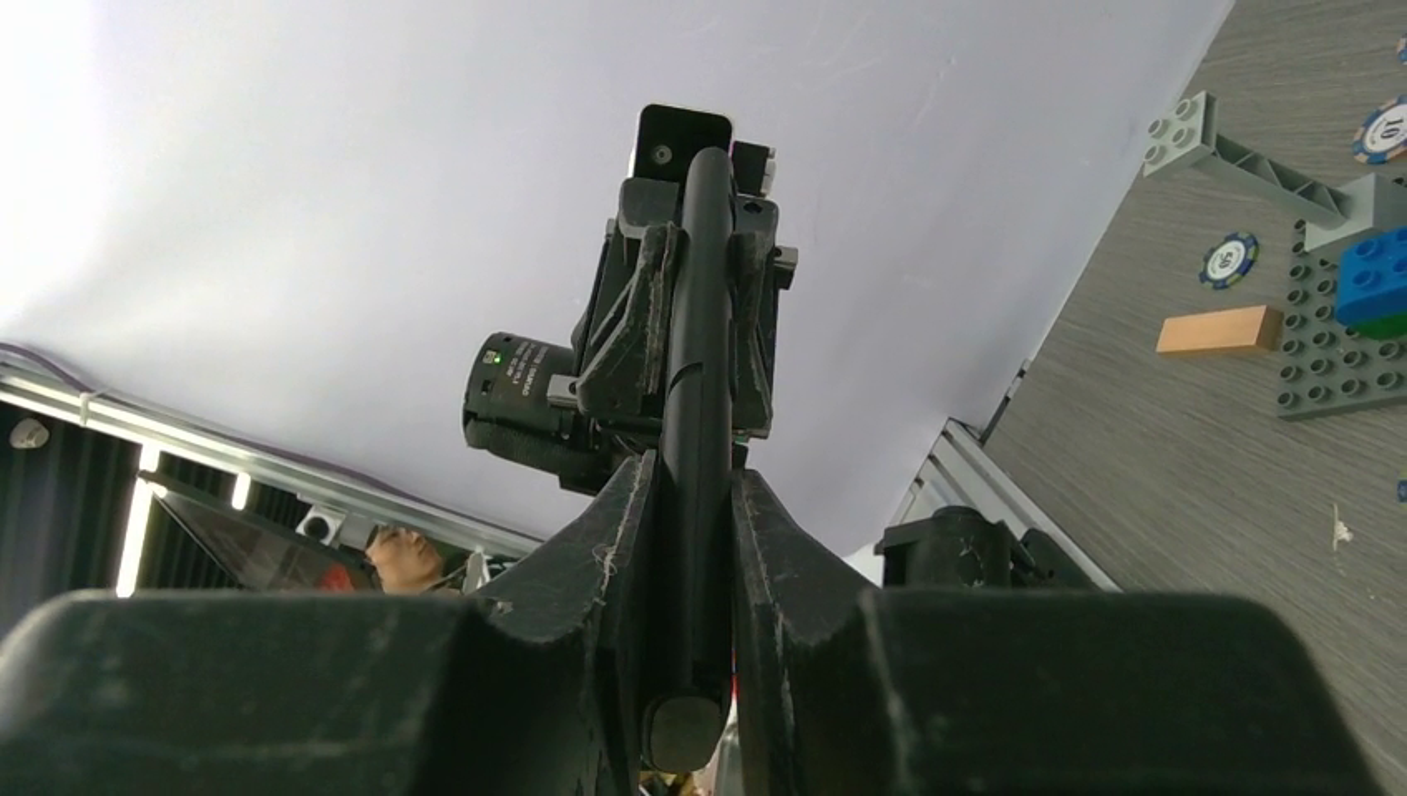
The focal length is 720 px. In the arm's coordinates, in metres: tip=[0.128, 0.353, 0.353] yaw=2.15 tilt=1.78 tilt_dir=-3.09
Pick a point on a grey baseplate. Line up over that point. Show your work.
Grey baseplate: pixel (1341, 368)
Where the gripper would land: right of the image
Error right in the image ≈ 0.096 m (measured parallel to the ground, though from here the point appears left of the landing spot)
Error up in the image ≈ 0.217 m
Image right, in the arm's axes = (cos(yaw), sin(yaw)) = (cos(2.15), sin(2.15)) = (-0.547, 0.837)
Image up, in the arm's axes = (-sin(yaw), cos(yaw)) = (-0.837, -0.547)
Move = error right * image right + error up * image up = 0.096 * (-0.547, 0.837) + 0.217 * (-0.837, -0.547) = (-0.234, -0.038) m
New position = tip + move = (0.128, 0.353) + (-0.234, -0.038) = (-0.106, 0.315) m
Distance to move = sqrt((-0.234)^2 + (-0.038)^2) = 0.237 m
Lined up before the move (within 0.02 m)? 0.237 >= 0.02, so no
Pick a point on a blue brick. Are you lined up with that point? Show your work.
Blue brick: pixel (1374, 257)
Where the gripper would land: right of the image
Error right in the image ≈ 0.144 m (measured parallel to the ground, though from here the point appears left of the landing spot)
Error up in the image ≈ 0.198 m
Image right, in the arm's axes = (cos(yaw), sin(yaw)) = (cos(2.15), sin(2.15)) = (-0.547, 0.837)
Image up, in the arm's axes = (-sin(yaw), cos(yaw)) = (-0.837, -0.547)
Move = error right * image right + error up * image up = 0.144 * (-0.547, 0.837) + 0.198 * (-0.837, -0.547) = (-0.244, 0.012) m
New position = tip + move = (0.128, 0.353) + (-0.244, 0.012) = (-0.116, 0.365) m
Distance to move = sqrt((-0.244)^2 + 0.012^2) = 0.244 m
Lined up (within 0.02 m)? 0.244 >= 0.02, so no
